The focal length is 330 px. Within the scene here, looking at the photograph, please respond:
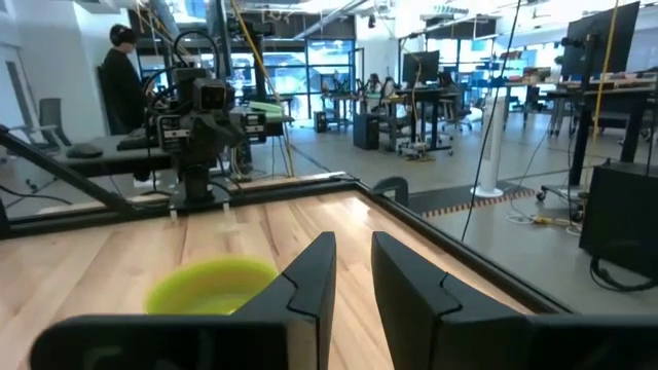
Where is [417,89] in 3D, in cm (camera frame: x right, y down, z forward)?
(121.0, -128.0, 438.0)

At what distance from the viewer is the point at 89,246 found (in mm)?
575

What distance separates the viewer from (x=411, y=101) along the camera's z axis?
4410 millimetres

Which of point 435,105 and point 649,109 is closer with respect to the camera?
point 649,109

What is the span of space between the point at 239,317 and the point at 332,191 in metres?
0.792

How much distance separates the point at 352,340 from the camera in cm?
34.8

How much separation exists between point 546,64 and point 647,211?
151.99 inches

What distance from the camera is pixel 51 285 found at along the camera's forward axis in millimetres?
459

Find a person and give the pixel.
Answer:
(121, 72)

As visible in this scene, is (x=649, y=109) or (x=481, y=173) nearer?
(x=649, y=109)

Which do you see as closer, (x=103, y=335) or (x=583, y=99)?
(x=103, y=335)

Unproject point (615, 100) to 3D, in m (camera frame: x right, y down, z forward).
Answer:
(2.165, -0.649, 2.462)

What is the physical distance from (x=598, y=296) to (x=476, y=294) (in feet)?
7.067

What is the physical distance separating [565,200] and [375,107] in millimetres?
2692

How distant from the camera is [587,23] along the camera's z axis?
8.205 feet

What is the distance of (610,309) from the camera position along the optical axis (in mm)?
1560

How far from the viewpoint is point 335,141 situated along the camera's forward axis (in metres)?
5.246

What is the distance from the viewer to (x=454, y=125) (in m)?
5.008
